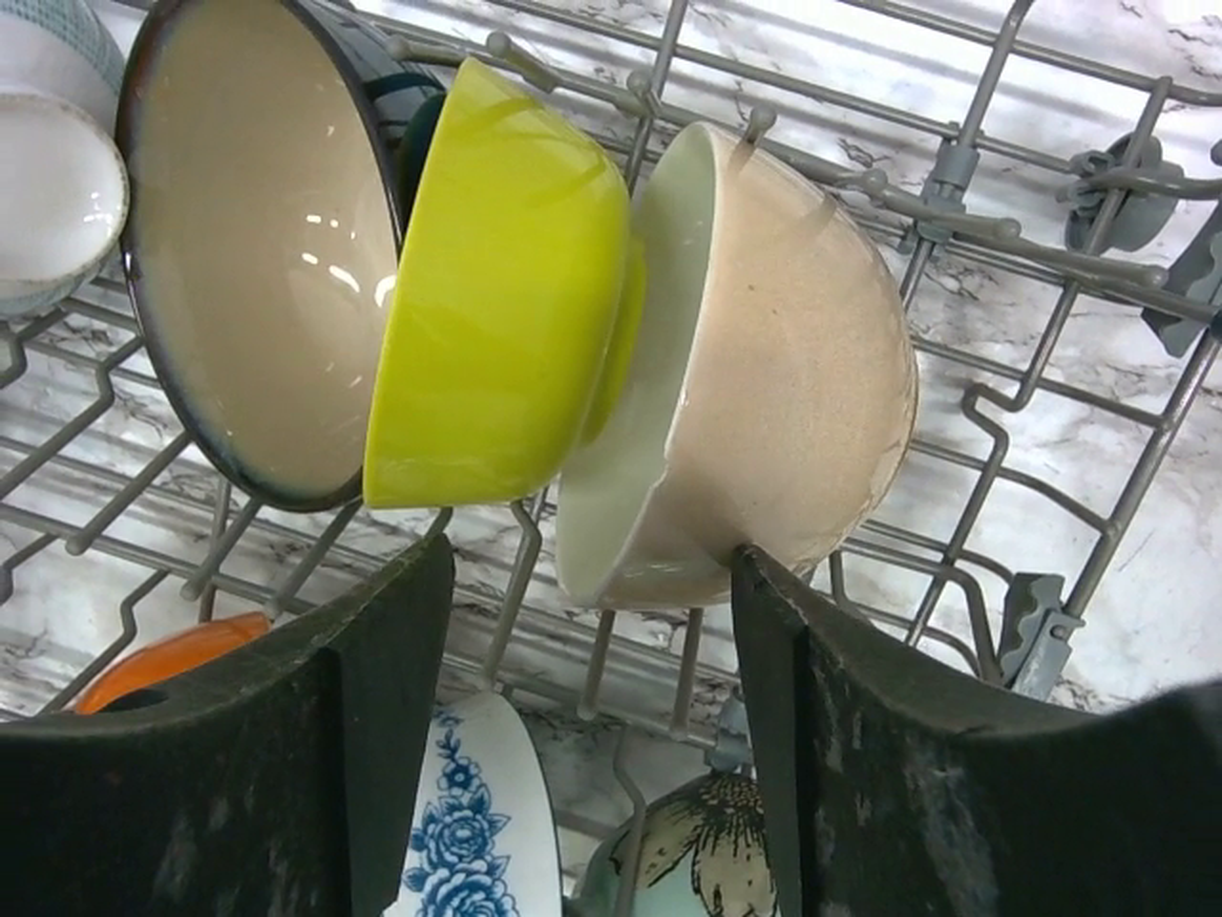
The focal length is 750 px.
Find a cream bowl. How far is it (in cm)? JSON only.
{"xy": [757, 428], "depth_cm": 14.1}
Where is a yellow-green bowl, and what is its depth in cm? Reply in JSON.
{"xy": [520, 291], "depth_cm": 15.0}
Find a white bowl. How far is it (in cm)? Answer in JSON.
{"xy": [482, 854], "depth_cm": 19.6}
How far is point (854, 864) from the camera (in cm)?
7.2
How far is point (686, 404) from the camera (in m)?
0.13
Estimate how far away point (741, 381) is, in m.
0.14
